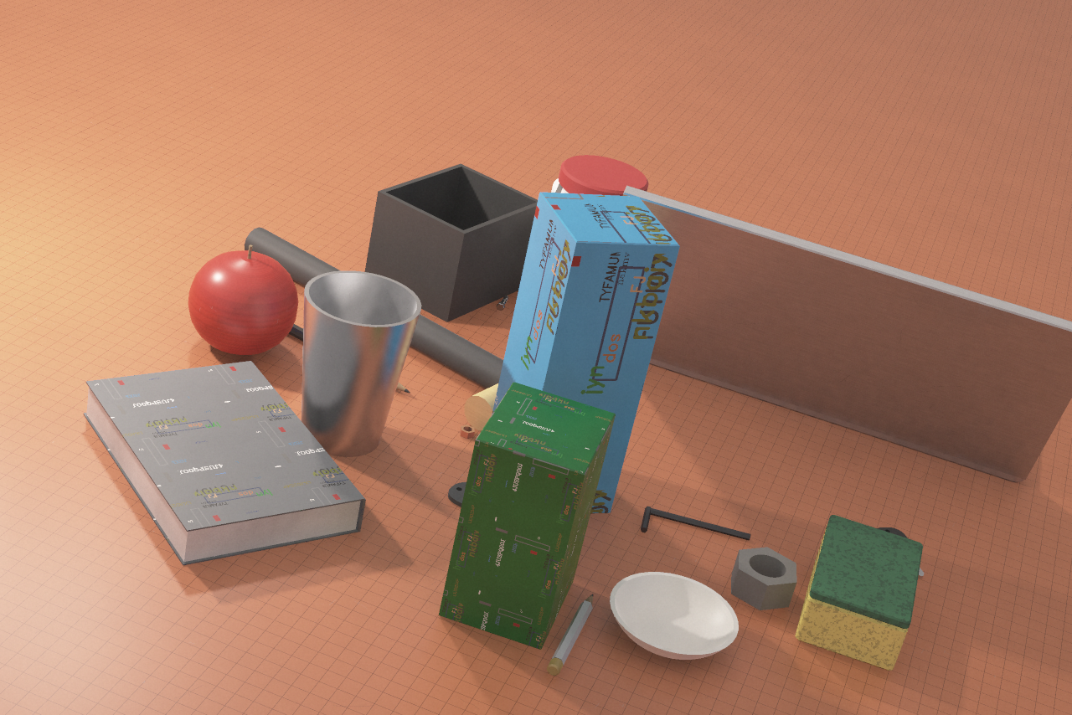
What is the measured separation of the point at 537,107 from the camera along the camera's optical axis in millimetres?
1829

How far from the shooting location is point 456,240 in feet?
4.35

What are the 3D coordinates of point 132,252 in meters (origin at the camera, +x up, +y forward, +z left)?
(0.084, 1.355, 0.322)

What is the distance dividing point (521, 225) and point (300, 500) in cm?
40.9

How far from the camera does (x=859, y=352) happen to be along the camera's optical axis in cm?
123.9

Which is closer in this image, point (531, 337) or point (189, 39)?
point (531, 337)

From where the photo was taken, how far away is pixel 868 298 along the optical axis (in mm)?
1180

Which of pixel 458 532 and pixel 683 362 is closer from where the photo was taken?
pixel 458 532

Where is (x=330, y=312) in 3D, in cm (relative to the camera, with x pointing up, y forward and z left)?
(3.1, 116.2, 14.1)

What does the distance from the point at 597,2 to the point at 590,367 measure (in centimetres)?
122.3

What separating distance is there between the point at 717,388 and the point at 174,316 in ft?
1.40

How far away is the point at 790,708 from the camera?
1.01 metres

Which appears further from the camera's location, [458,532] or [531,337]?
[531,337]

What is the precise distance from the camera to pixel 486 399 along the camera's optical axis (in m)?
1.21

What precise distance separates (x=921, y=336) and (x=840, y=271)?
81mm

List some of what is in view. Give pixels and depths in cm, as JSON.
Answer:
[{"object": "nut", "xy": [466, 431], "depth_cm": 120.6}, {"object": "box", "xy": [525, 513], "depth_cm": 97.6}]

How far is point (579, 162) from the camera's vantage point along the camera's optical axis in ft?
4.55

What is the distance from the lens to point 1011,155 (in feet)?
6.57
